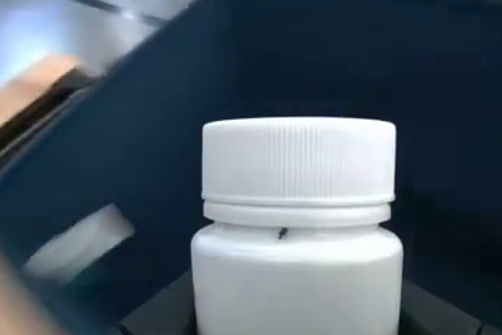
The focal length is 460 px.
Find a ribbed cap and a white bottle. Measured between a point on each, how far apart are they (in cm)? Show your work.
Ribbed cap: at (298, 168), depth ≈ 7.1 cm
White bottle: at (298, 287), depth ≈ 7.1 cm
Gap in the image plane ≈ 1.8 cm
Depth gap = 7.1 - 7.1 = 0.0 cm
Distance = √(gap in the image plane² + depth gap²) = √(1.8² + 0.0²) = 1.8 cm
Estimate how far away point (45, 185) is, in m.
0.264
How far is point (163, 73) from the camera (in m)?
0.319
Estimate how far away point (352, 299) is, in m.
0.072
